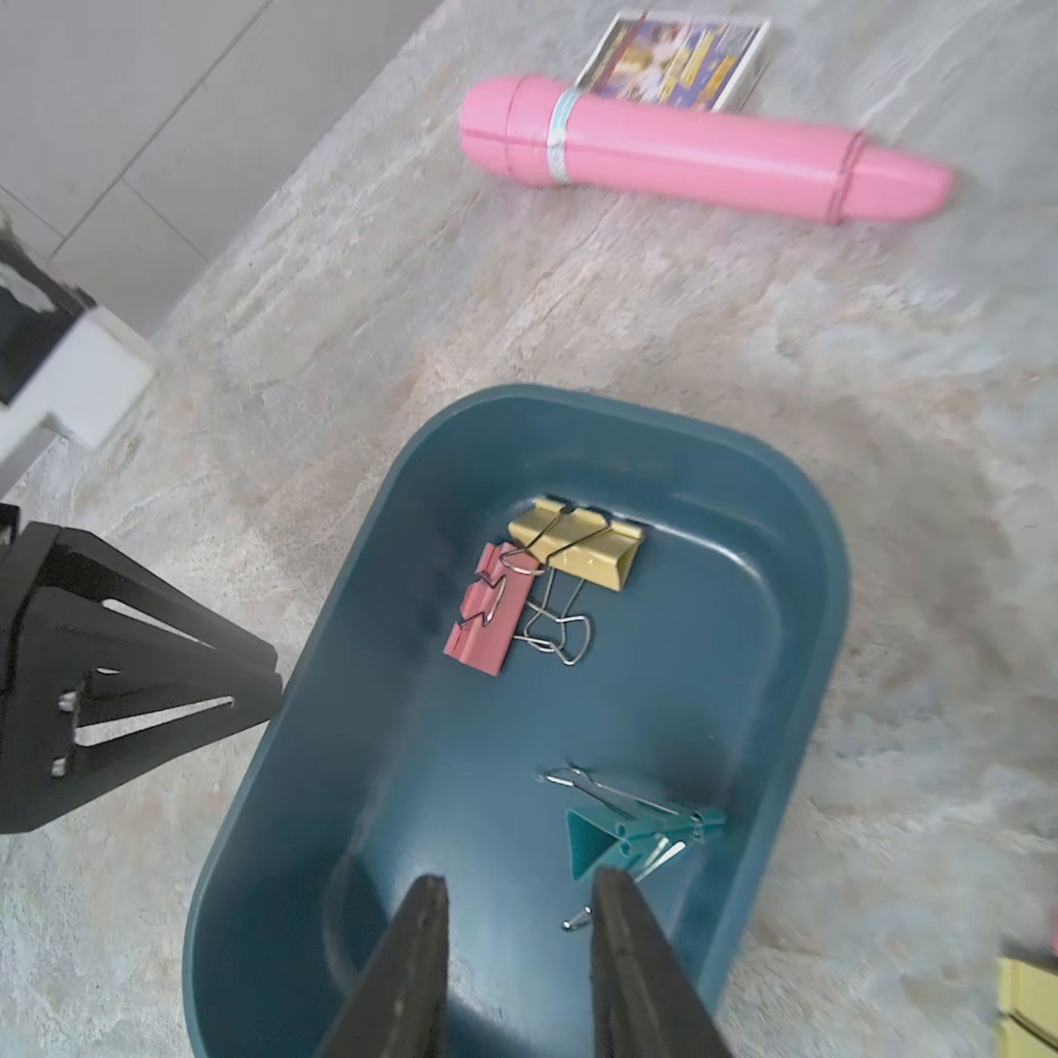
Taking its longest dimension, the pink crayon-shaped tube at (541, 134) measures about 23cm.
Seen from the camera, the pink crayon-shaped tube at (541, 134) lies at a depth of 30cm.
